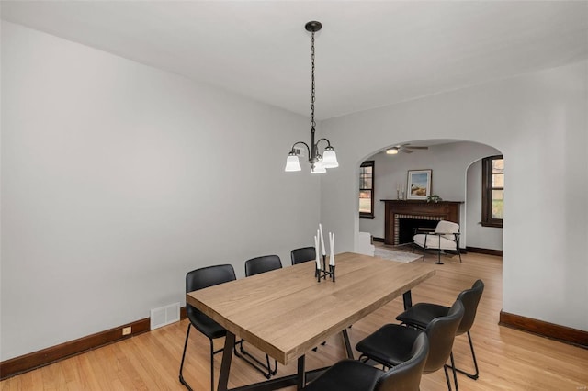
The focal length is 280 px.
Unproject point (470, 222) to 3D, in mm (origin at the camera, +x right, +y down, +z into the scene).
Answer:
(4338, 665, 6824)

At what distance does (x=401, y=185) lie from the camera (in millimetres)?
7699

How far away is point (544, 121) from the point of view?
2949 millimetres

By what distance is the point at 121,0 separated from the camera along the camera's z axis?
1.91 metres

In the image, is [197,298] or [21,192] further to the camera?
[21,192]

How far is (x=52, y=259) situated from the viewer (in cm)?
241

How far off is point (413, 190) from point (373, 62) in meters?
5.39

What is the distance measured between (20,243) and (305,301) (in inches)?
93.2

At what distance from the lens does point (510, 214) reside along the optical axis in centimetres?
316

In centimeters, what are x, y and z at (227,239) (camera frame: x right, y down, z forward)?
(-88, 58, 367)

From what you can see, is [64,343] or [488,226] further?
[488,226]

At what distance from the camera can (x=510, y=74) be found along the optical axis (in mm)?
3092

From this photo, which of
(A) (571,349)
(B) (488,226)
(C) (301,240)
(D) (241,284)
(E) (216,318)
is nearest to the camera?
(E) (216,318)

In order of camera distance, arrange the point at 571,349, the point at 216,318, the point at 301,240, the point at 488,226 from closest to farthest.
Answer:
the point at 216,318 → the point at 571,349 → the point at 301,240 → the point at 488,226

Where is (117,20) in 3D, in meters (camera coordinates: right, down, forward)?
(-1.37, -1.35, 2.15)

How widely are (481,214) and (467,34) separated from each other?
5649 mm

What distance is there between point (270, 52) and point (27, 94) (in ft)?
6.77

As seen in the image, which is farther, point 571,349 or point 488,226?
point 488,226

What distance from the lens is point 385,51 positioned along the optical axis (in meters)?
2.59

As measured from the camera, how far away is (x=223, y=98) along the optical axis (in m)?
3.61

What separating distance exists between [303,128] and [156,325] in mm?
3501

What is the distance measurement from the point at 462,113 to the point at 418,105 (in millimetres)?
578

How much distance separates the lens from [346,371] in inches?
61.2
